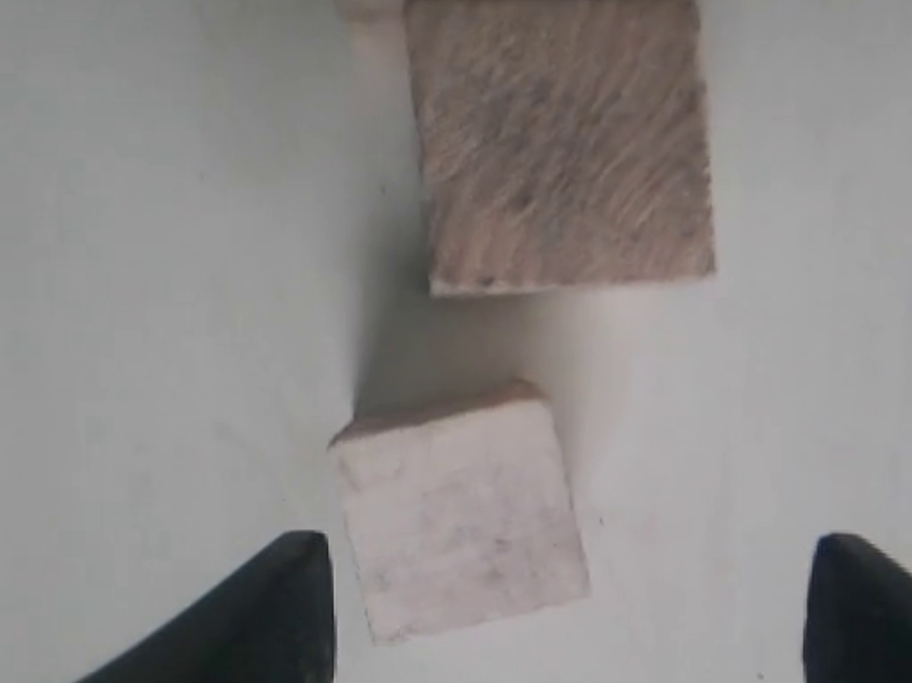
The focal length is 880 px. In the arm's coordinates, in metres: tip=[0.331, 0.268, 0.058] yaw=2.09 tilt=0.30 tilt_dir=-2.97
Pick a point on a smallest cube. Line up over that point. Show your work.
Smallest cube: at (463, 512)
Spot straight below the gripper: (546, 538)
Gap right in the image ≈ -0.014 m
Gap up in the image ≈ 0.006 m
Image right, in the arm's axes = (cos(yaw), sin(yaw)) = (cos(2.09), sin(2.09)) = (-0.496, 0.868)
Image up, in the arm's axes = (-sin(yaw), cos(yaw)) = (-0.868, -0.496)
Move = gap right · image right + gap up · image up = -0.014 · (-0.496, 0.868) + 0.006 · (-0.868, -0.496) = (0.002, -0.015) m
Goal = tip + move = (0.331, 0.268) + (0.002, -0.015) = (0.333, 0.253) m
Distance to move = √(0.002² + (-0.015)²) = 0.015 m
Lined up before the move (within 0.02 m)? 0.015 < 0.02, so yes
